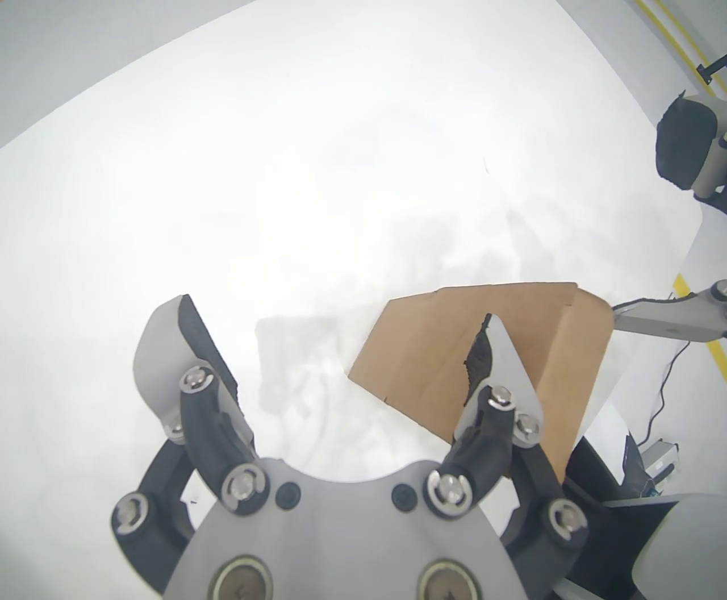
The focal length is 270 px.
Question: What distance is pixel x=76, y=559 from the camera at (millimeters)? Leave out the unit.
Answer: 183

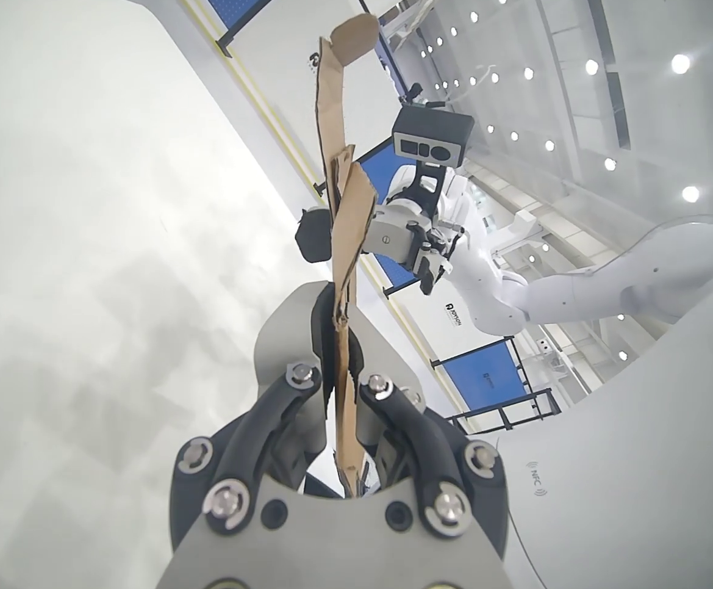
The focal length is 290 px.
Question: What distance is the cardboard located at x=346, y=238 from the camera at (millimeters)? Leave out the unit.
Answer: 114

